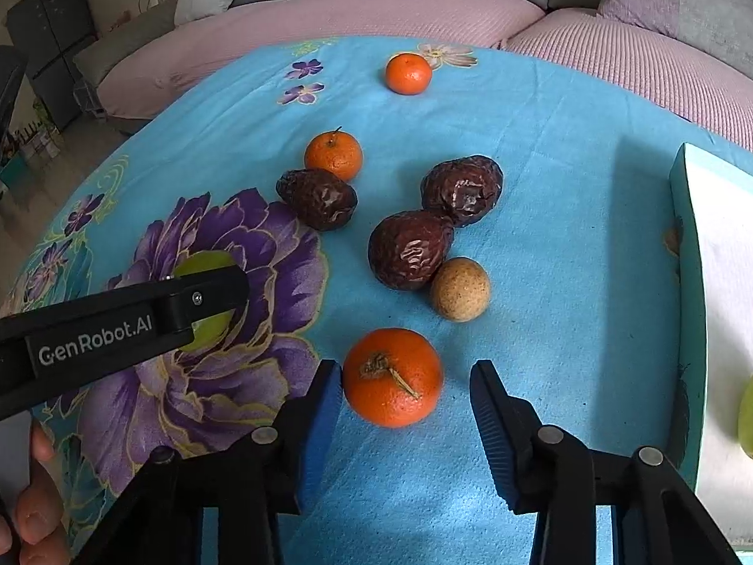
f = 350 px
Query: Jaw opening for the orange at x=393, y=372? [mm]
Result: 33 mm
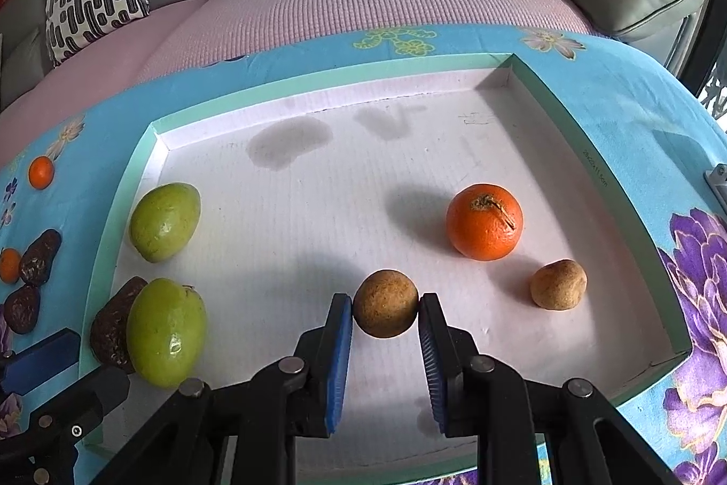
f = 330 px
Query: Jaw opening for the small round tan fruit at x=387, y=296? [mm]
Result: 23 mm
